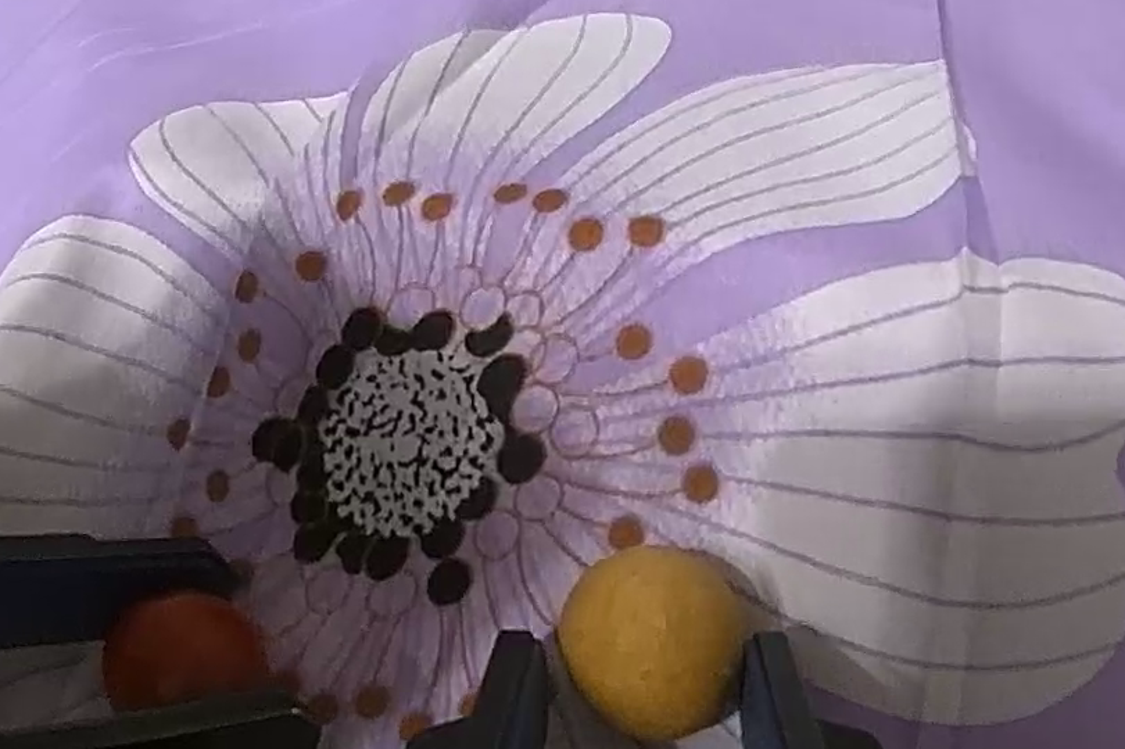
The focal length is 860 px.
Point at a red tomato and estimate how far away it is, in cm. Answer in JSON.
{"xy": [176, 649], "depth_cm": 11.2}
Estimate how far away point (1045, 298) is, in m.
0.121
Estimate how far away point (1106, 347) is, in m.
0.116
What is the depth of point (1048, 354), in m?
0.117
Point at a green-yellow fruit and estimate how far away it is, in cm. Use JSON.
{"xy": [655, 617], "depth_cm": 10.8}
